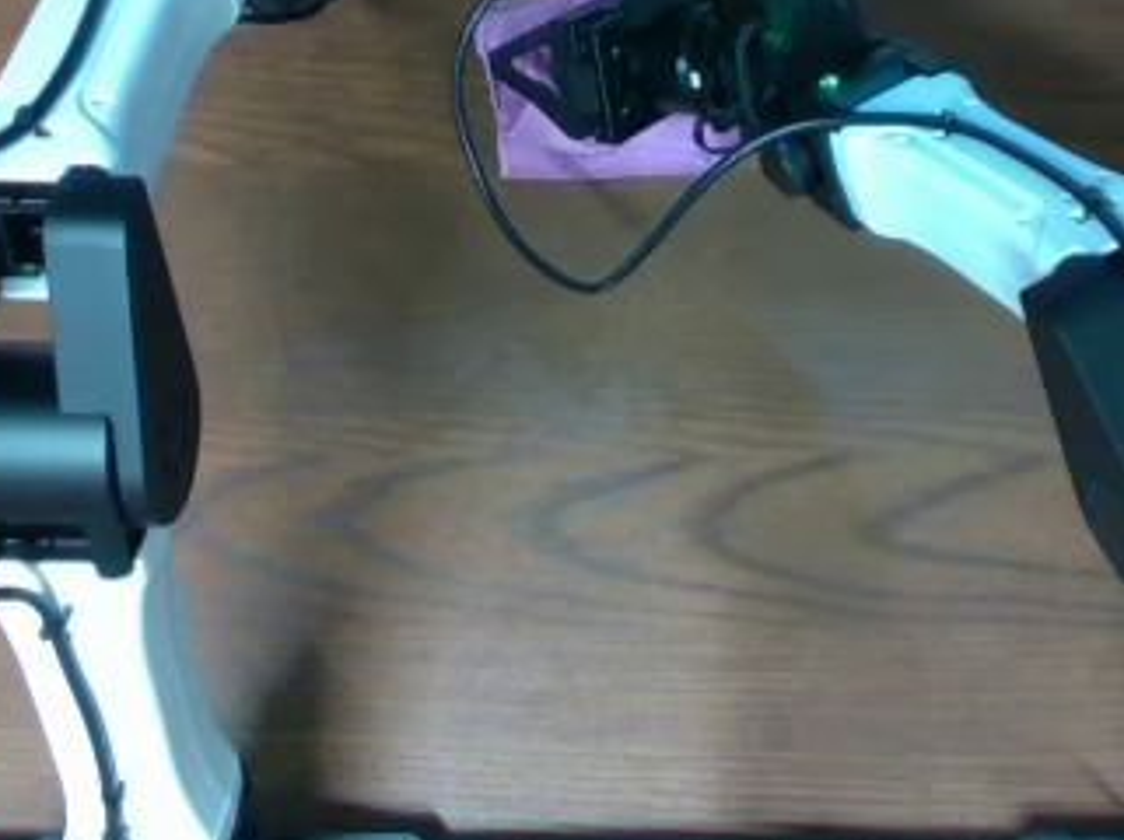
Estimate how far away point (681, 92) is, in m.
0.802
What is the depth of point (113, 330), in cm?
50.3
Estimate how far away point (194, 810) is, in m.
0.656
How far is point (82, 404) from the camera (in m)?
0.510
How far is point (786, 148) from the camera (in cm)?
70.9
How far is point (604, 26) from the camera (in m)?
0.795
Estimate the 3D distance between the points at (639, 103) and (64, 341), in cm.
38.1
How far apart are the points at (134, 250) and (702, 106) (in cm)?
35.8
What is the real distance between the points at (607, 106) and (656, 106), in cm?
2.9
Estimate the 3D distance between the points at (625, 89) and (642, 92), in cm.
0.9
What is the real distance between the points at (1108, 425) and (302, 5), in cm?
51.3
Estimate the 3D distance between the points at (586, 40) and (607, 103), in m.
0.034
